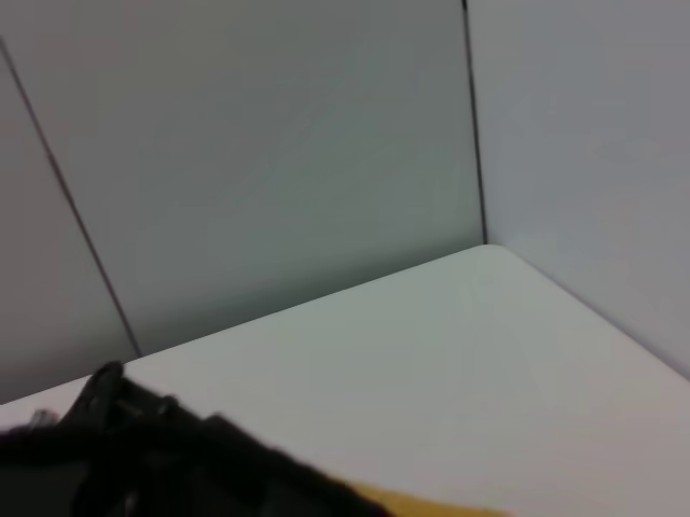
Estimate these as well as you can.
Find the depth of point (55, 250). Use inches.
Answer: 23.6 in
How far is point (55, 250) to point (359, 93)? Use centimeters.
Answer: 31.5 cm
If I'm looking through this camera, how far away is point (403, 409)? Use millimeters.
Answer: 507 mm
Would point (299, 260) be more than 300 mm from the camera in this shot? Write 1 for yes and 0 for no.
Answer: 1
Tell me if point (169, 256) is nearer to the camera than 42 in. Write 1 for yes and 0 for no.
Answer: 1
